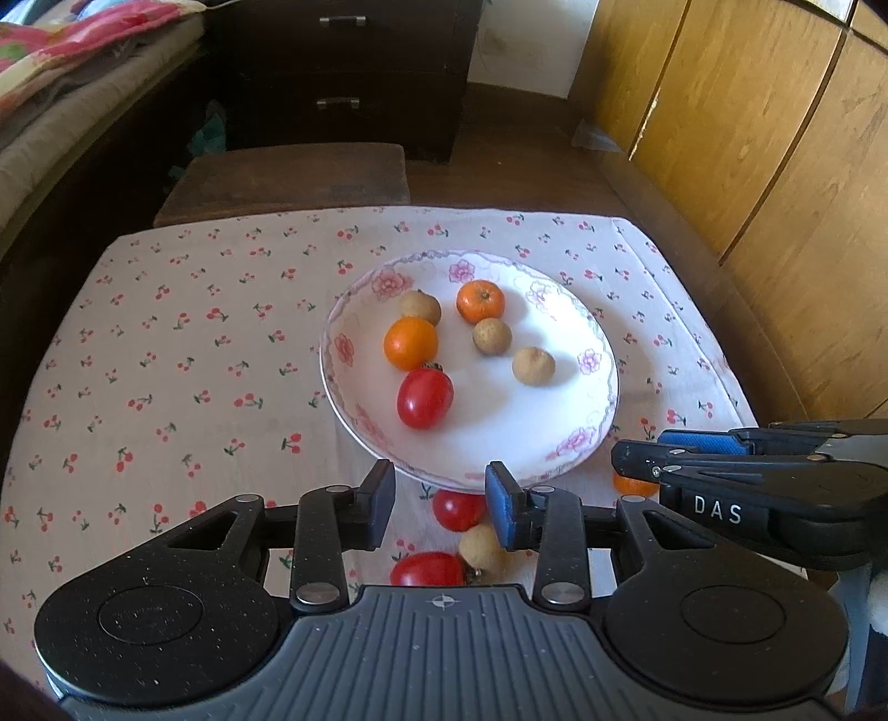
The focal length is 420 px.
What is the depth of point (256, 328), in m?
0.28
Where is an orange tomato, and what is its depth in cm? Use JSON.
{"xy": [411, 344], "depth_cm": 24.9}
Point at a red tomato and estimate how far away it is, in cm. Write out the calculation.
Position in the image: (424, 397)
Endpoints: (417, 429), (432, 368)
Apparent span = sqrt((432 - 417)^2 + (429 - 368)^2) = 63 px
Physical span: about 3.6 cm
Distance = focal length * physical span / apparent span = 420 * 3.6 / 63 = 24.0 cm
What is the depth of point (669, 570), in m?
0.06
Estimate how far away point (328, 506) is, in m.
0.09
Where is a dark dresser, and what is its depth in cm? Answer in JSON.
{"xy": [344, 72], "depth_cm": 69.3}
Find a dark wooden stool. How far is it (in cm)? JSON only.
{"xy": [288, 177], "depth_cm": 40.1}
